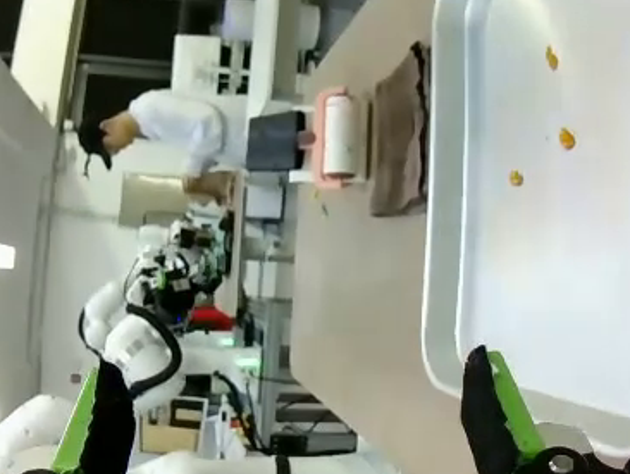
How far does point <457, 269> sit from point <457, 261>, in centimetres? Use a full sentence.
Taking depth into account, point <457, 261> and point <457, 269> are 0.7 centimetres apart.
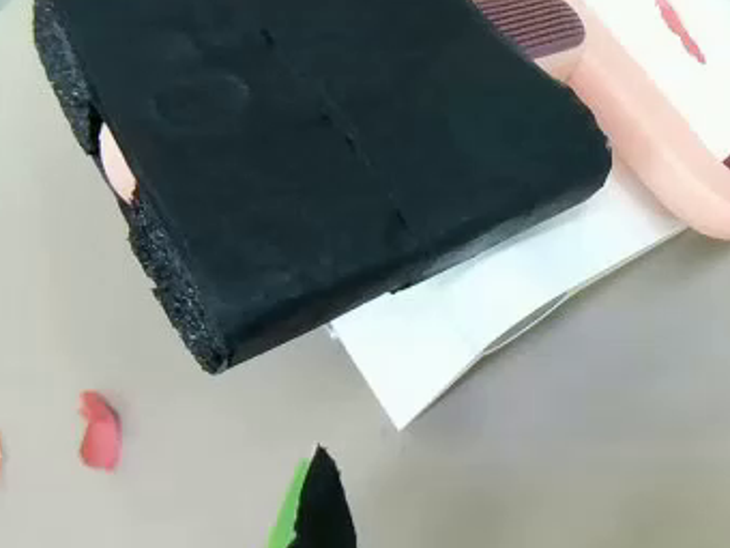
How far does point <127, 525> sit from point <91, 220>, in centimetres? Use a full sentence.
Taking depth into account, point <91, 220> and point <127, 525> are 11.9 centimetres apart.
